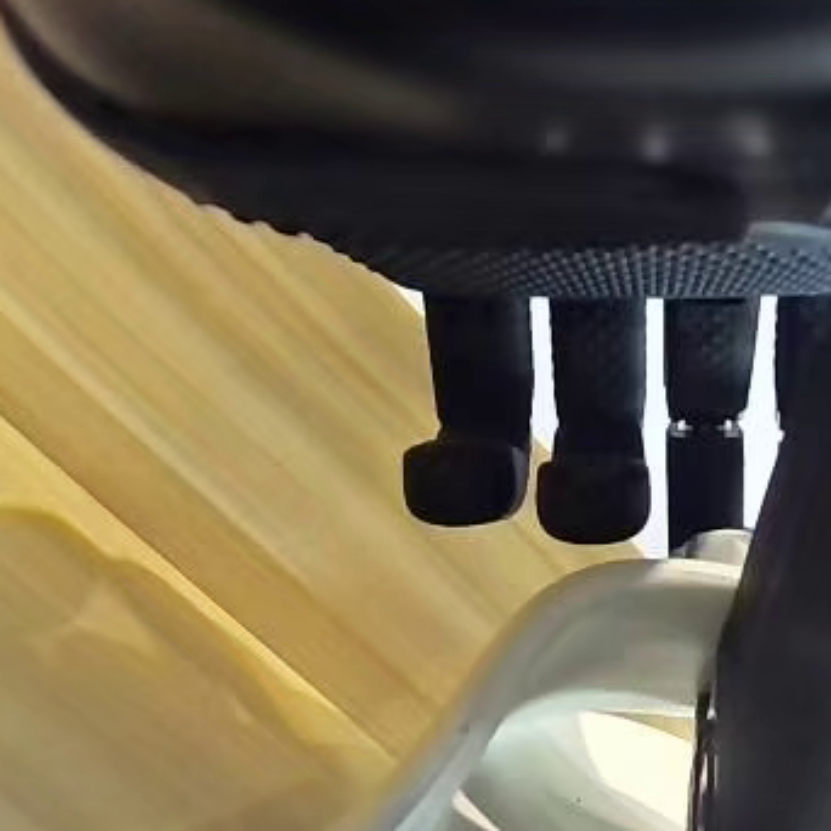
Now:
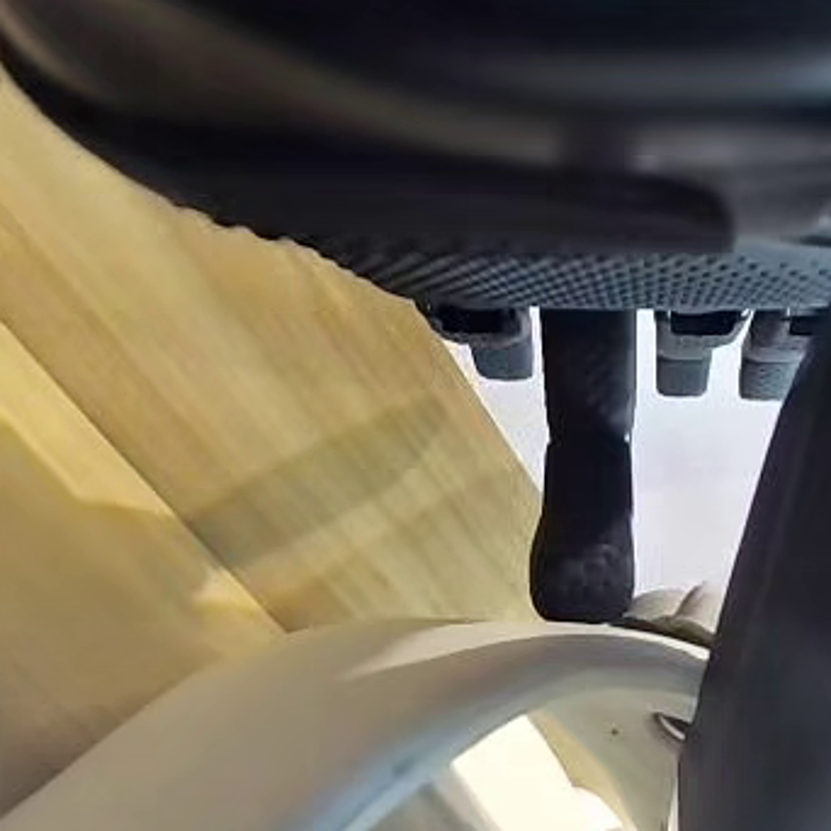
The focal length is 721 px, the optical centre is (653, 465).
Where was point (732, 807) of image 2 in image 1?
on the gripper
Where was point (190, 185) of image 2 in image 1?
on the gripper
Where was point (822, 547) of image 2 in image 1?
on the gripper
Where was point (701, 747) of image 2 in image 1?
on the gripper
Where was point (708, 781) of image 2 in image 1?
on the gripper
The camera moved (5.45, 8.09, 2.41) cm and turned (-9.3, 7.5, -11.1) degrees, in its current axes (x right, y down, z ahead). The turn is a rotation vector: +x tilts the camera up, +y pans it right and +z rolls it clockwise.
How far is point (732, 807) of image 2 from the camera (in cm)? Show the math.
In image 1: it moves with the camera, so can't triangulate
Depth by eye ≈ 6.2 cm
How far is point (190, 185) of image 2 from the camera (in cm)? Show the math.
In image 1: it moves with the camera, so can't triangulate
Depth by eye ≈ 5.6 cm
